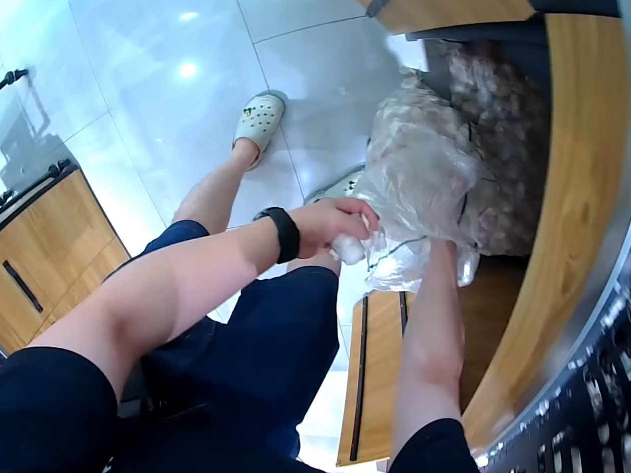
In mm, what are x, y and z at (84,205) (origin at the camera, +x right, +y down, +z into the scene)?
(-1022, -154, 1078)

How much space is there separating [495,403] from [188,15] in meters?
1.132

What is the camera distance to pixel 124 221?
119.6cm

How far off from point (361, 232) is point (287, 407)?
29.1 centimetres

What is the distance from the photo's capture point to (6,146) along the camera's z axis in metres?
1.042

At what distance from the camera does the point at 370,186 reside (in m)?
0.435

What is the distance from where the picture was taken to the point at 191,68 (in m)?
0.801

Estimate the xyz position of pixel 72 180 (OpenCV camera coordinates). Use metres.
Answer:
(-1.056, -0.266, 1.022)

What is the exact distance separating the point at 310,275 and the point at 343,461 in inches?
23.43

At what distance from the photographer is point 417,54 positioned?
2.341 ft

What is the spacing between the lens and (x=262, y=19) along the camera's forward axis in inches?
27.53

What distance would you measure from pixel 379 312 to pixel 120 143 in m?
1.201

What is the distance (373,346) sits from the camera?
101.5cm

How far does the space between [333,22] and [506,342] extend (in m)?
0.811

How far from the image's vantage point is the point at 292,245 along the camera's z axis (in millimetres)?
362

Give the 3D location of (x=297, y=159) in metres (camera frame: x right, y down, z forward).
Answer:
(-0.054, -0.247, 0.967)

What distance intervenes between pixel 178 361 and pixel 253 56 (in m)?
0.812

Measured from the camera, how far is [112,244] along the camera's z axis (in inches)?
47.49
